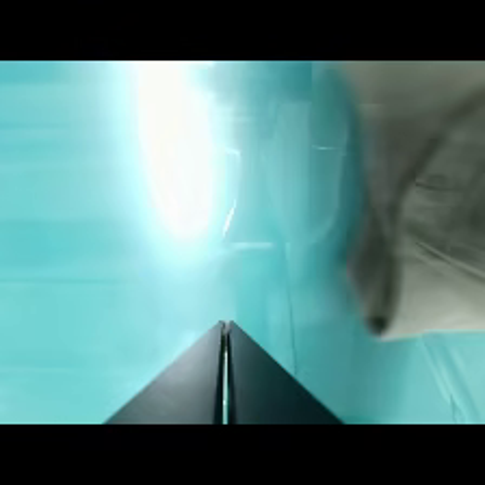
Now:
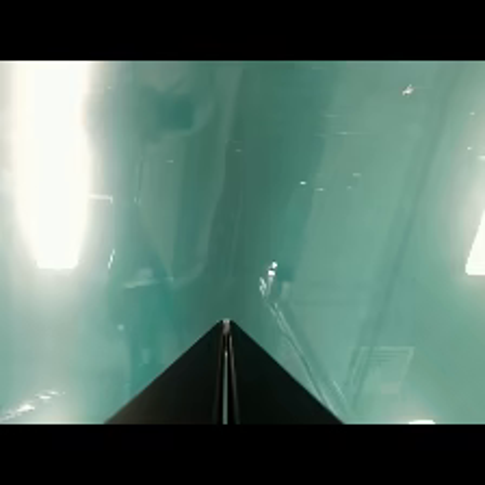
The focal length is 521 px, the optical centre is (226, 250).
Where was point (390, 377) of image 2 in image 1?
[474, 362]
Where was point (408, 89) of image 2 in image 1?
out of view
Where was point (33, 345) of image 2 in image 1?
[82, 327]
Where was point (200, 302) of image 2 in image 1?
[237, 283]
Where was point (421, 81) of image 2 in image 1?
out of view
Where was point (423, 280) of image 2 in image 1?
out of view
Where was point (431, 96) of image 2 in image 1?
out of view
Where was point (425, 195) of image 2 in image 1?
out of view
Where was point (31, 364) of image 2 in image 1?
[84, 345]
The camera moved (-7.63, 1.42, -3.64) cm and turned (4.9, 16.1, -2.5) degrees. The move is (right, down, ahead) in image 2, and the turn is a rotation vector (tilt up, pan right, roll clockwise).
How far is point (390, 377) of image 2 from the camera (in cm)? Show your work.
Match in image 1: (474, 362)
Lens distortion: small
With the camera's turn undone = (474, 362) rotated by (-4.9, -16.1, 2.5) degrees = (310, 405)
Disparity in x = 310 - 390 = -80 px
Pixels from centre = 310 - 226 = 84 px
Depth = (focal length · move right - pixels from centre · move ahead) / disparity = (521 · (-7.63) - 84 · (-3.64)) / (-80) = (-3975.23 - (-305.76)) / (-80) = -3669.47 / (-80) = 45.9 cm
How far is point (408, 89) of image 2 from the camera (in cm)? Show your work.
Match in image 1: out of view, so can't triangulate
Depth ≈ 35.3 cm
